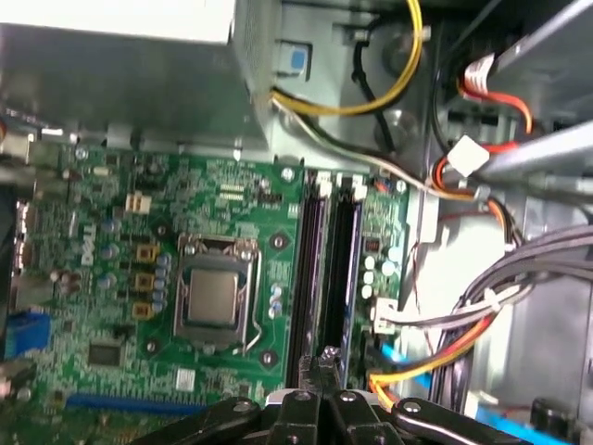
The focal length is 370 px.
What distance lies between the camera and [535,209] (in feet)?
0.63

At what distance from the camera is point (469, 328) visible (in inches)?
7.42

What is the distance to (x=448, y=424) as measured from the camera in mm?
92

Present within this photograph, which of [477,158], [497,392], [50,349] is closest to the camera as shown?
[477,158]

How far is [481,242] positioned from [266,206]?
0.15 meters

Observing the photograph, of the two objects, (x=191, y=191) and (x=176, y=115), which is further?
(x=191, y=191)

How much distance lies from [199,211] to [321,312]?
0.330 feet

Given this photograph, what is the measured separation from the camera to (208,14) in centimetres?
9.2

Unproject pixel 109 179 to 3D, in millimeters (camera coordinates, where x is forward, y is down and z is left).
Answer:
(234, -31, 119)

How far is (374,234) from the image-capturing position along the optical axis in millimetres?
235

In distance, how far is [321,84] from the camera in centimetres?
24.5

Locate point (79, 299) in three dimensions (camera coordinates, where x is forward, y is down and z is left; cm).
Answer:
(23.5, 4.7, 13.9)

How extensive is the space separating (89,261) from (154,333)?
0.06 meters

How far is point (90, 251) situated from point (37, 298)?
1.60 inches

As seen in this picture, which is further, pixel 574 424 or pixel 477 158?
pixel 574 424

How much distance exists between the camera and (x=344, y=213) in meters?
0.22

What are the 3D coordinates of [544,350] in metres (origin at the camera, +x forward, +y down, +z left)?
(0.256, 0.087, -0.176)

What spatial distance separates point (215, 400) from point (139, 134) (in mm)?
176

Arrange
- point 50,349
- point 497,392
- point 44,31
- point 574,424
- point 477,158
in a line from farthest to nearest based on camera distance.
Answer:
point 497,392 → point 50,349 → point 574,424 → point 477,158 → point 44,31

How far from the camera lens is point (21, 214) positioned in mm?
230

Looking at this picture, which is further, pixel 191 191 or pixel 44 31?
pixel 191 191

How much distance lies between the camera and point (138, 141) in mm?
241

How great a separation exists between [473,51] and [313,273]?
0.483 ft
